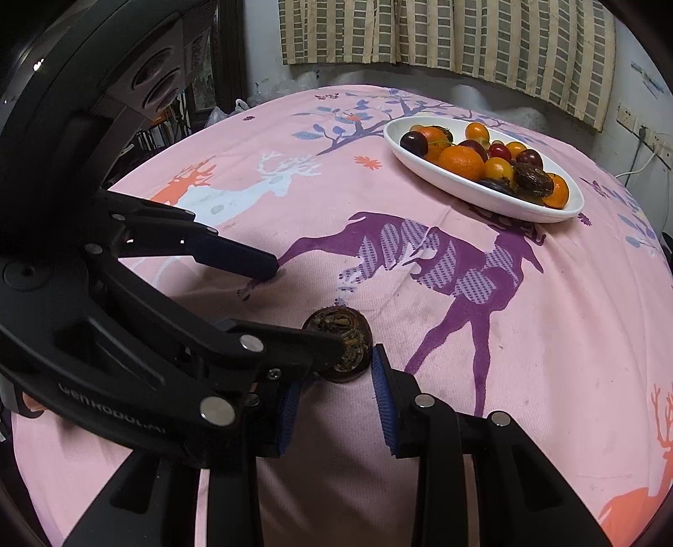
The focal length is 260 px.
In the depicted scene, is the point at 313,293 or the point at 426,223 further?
the point at 426,223

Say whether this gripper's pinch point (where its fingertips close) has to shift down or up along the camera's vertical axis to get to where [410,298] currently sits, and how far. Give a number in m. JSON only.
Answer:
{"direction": "up", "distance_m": 0.030}

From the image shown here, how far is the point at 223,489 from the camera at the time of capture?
0.042 metres

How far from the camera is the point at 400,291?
15.4cm

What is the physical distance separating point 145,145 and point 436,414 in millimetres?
3939

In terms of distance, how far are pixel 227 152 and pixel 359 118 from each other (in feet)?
0.782

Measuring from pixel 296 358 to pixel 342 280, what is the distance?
0.275 feet

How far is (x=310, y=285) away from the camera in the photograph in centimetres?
16.0

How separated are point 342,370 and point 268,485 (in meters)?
0.066

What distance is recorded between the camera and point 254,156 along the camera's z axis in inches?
11.67

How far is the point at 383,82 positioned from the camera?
86.4 cm

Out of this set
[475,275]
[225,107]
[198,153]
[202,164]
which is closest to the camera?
[475,275]

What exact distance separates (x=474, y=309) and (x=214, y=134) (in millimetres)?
498

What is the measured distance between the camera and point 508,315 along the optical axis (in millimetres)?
138

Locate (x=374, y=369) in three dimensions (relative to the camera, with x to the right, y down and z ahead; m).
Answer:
(0.017, 0.037, 0.112)

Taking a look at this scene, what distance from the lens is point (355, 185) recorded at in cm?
23.1

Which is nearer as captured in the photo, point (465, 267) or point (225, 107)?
point (465, 267)

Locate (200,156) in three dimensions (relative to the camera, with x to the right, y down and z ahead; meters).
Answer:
(-0.212, -0.200, 0.321)

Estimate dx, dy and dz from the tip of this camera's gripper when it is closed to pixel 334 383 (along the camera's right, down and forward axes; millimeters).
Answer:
(-3, 10, -9)

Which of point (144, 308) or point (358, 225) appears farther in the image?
point (358, 225)

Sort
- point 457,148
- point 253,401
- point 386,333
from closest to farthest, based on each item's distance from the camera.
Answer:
point 253,401 → point 386,333 → point 457,148

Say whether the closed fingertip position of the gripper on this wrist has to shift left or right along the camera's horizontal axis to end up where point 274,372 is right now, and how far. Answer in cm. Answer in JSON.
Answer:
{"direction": "left", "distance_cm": 2.1}

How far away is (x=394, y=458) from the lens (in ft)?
0.313

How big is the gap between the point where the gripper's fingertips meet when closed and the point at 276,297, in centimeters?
5.5

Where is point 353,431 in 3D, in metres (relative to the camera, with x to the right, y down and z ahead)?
(0.007, 0.066, 0.105)

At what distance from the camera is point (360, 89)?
0.565 meters

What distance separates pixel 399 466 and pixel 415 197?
0.208 m
